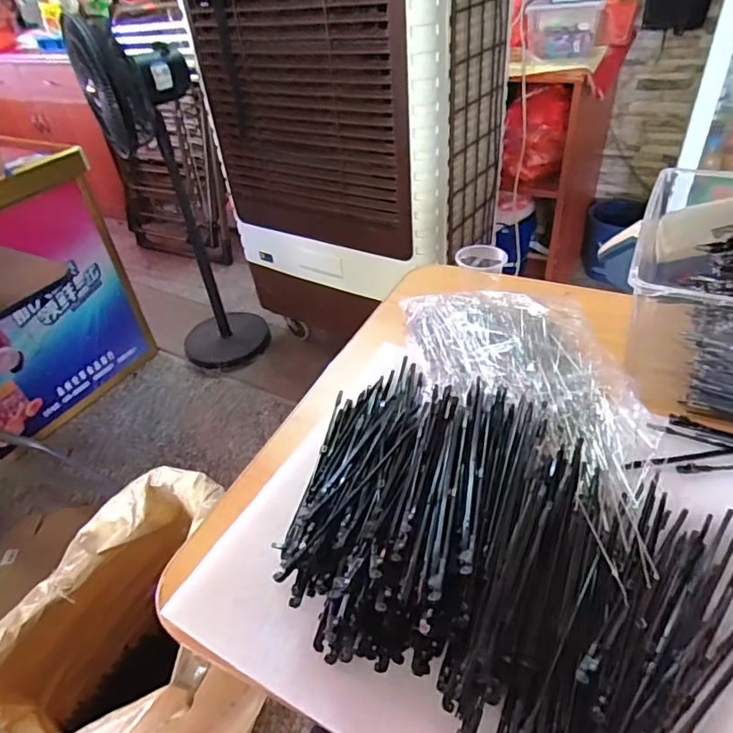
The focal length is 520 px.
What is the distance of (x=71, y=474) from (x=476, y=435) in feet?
4.70

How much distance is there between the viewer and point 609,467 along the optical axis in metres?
0.44

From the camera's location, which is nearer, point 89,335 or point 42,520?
point 42,520

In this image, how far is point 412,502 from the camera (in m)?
0.39

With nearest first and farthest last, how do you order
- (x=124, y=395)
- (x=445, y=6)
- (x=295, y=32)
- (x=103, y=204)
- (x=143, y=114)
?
(x=445, y=6) → (x=295, y=32) → (x=143, y=114) → (x=124, y=395) → (x=103, y=204)

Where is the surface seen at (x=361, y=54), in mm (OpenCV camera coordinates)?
(-11, -625, 1049)

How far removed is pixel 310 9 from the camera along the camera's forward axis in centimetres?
105.7

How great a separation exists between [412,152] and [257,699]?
3.514 ft

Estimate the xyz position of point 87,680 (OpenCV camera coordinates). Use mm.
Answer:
(-483, 545, 891)

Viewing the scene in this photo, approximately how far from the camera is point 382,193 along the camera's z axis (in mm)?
1218

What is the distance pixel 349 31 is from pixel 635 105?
126.8 centimetres

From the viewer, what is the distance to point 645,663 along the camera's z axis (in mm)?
332

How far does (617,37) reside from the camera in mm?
1557

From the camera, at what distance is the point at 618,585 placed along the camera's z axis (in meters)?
0.36

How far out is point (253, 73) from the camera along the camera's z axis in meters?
1.18

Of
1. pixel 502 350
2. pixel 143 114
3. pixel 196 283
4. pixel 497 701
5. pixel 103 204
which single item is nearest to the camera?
pixel 497 701

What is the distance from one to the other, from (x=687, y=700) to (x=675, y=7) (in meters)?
1.91

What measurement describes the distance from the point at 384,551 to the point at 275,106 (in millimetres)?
1148

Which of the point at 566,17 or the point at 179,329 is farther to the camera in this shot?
the point at 179,329

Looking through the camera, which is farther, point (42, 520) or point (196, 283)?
point (196, 283)

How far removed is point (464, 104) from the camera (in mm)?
1144

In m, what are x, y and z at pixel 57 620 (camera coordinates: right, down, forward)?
(-0.468, 0.384, 0.779)

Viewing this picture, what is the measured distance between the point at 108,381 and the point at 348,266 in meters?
0.92
